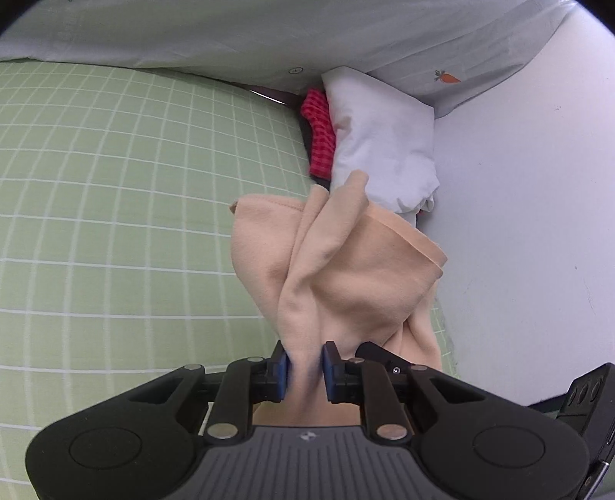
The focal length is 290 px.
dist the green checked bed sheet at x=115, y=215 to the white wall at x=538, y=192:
63.7 cm
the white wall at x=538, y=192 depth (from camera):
38.1 cm
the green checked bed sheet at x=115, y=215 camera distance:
23.4 cm
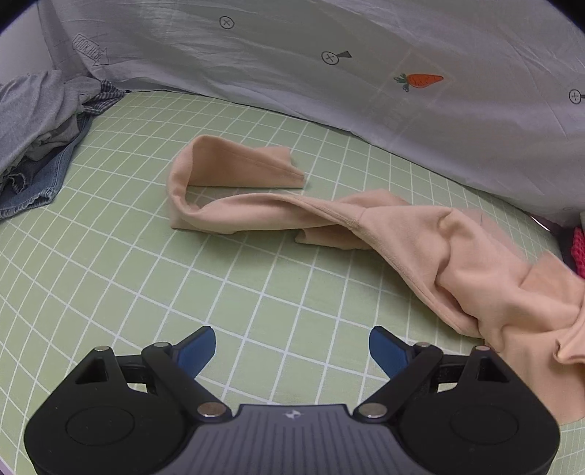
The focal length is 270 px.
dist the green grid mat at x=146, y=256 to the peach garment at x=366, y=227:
22.1 cm
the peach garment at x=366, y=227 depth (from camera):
23.0 cm
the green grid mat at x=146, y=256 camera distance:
25.8 cm
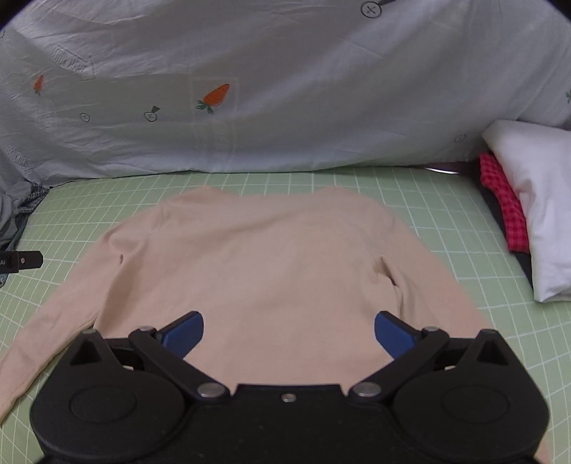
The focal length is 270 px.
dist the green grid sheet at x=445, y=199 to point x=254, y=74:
37.7 cm
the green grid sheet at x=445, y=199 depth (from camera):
40.9 cm
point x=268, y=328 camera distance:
25.9 cm
